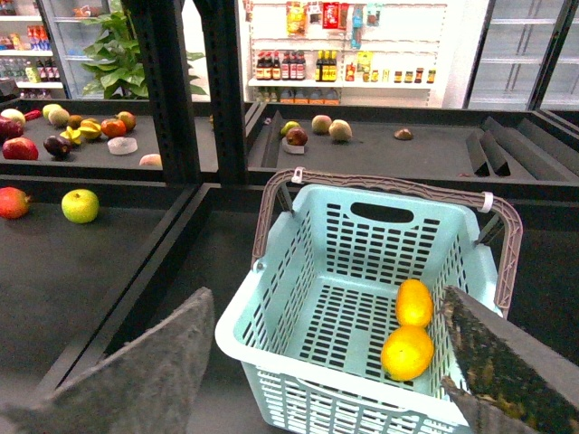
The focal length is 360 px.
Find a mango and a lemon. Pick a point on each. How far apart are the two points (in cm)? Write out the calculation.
Mango: at (407, 353), depth ≈ 50.8 cm
Lemon: at (414, 301), depth ≈ 57.9 cm
Difference across the image ≈ 6.7 cm
Depth difference = 57.9 − 50.8 = 7.1 cm
Straight-line distance = √(difference across the image² + depth difference²) = √(6.7² + 7.1²) = 9.8 cm
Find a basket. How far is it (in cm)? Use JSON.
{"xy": [272, 297], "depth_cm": 48.5}
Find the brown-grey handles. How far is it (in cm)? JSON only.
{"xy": [389, 187], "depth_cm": 40.0}
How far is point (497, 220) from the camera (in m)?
0.408
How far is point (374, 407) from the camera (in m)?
0.327
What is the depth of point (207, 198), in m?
0.915
